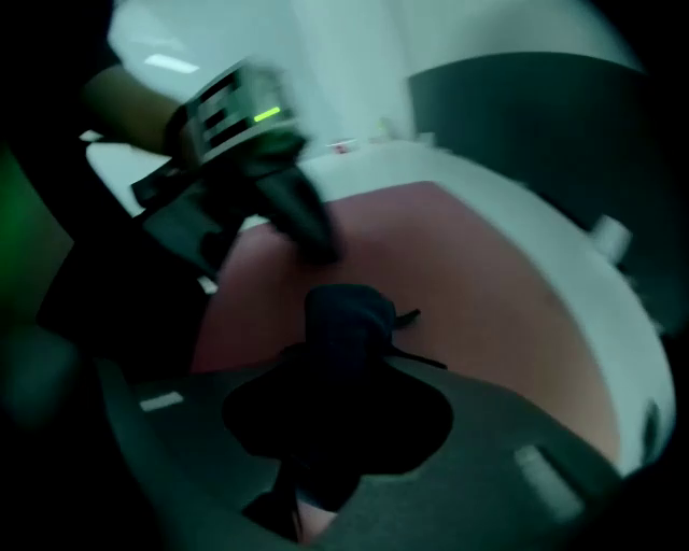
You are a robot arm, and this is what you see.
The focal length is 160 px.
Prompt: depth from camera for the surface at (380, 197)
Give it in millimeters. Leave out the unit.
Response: 266

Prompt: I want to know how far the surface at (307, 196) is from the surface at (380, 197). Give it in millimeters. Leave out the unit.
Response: 147

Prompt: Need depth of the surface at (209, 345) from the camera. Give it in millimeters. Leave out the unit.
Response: 153

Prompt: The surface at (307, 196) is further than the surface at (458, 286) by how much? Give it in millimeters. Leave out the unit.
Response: 43

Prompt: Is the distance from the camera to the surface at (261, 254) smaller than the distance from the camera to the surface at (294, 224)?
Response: nope

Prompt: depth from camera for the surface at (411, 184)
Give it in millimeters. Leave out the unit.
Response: 275

